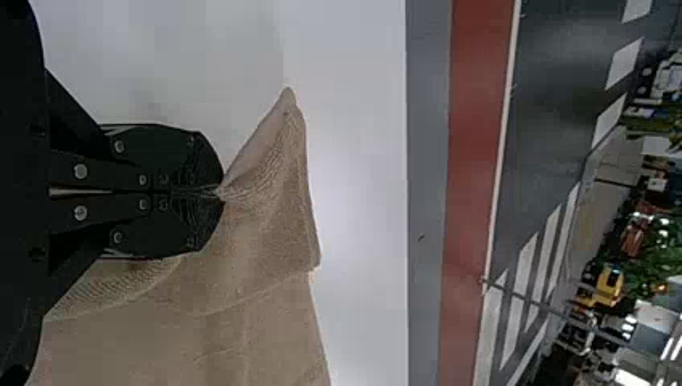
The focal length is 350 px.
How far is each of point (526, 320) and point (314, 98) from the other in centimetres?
623.0

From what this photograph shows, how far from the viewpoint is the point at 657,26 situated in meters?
6.981

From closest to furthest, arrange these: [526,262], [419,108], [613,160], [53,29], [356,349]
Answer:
[53,29]
[356,349]
[419,108]
[526,262]
[613,160]

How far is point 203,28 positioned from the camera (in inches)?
11.17

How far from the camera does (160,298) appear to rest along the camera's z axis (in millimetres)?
315

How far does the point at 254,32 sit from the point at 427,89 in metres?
1.753

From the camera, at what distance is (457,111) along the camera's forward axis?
2230 millimetres

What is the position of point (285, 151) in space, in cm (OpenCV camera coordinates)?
(-5.7, -4.0, 35.6)

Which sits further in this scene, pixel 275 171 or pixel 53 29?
pixel 275 171

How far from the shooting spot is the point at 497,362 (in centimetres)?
479.4

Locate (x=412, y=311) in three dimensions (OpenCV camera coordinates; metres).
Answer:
(0.520, 0.873, 2.536)

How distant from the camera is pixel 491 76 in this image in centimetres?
244.6

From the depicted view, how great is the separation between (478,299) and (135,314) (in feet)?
12.251

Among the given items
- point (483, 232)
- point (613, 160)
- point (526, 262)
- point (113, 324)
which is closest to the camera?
point (113, 324)

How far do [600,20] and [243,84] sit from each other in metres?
5.232

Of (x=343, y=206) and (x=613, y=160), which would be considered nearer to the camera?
(x=343, y=206)

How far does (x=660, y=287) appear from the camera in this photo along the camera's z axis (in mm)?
8175

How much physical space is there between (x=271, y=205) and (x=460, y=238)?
267.0 centimetres

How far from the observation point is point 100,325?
284 mm

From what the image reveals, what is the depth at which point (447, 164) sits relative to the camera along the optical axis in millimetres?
2326

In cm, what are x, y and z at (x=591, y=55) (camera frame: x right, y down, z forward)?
(300.2, -163.7, 414.2)

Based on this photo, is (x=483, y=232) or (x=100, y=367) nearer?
(x=100, y=367)

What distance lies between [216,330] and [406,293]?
0.381 m
